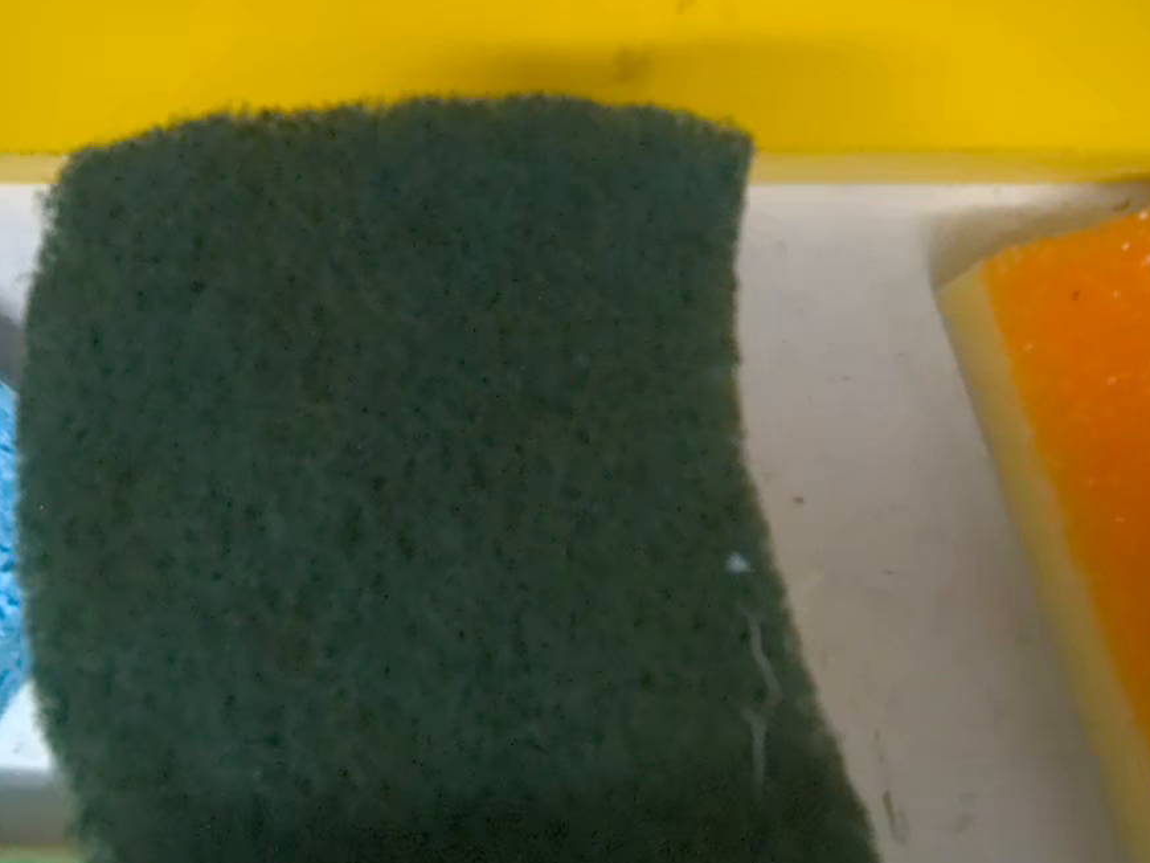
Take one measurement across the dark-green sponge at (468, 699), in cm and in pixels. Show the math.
Physical span ~ 6.2 cm
Edge pixels: (61, 769), (798, 643)
Span in the image = sqrt((798 - 61)**2 + (769 - 643)**2) = 748 px
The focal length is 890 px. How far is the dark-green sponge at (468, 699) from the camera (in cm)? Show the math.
Distance from the camera = focal length * physical span / span in the image = 890 * 6.2 / 748 = 7.4 cm
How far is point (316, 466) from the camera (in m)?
0.08
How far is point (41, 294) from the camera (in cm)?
8.2
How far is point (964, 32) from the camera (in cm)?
16.4
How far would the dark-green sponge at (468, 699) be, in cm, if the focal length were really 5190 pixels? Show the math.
Distance from the camera = focal length * physical span / span in the image = 5190 * 6.2 / 748 = 43.0 cm
